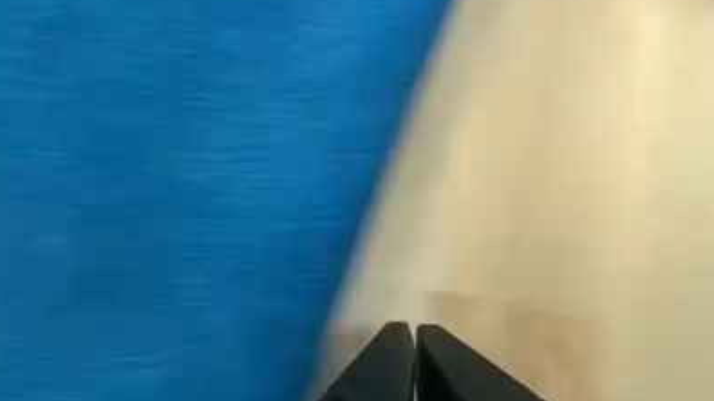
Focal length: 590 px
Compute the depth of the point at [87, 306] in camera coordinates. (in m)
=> Roughly 0.102m.
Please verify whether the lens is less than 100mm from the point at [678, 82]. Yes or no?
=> no
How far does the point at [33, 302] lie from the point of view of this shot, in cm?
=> That's 10.0cm.
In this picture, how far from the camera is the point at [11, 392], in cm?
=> Roughly 9.6cm.
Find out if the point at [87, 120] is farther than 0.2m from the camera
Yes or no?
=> no
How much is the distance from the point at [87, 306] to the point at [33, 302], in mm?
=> I'd say 9mm.
